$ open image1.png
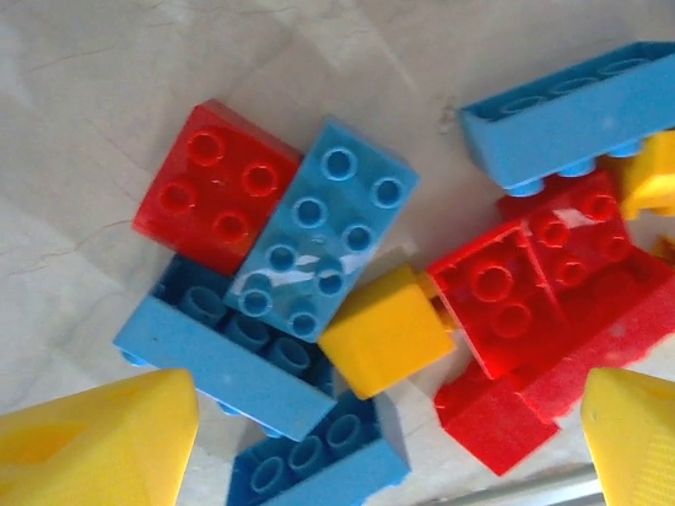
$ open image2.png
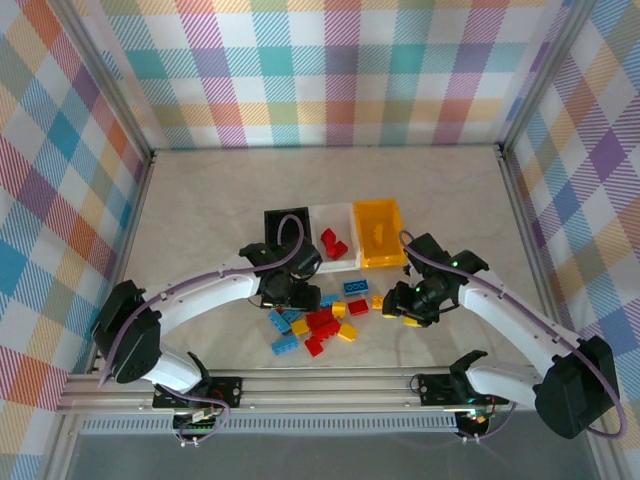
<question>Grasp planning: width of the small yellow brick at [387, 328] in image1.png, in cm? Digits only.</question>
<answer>3.9</answer>
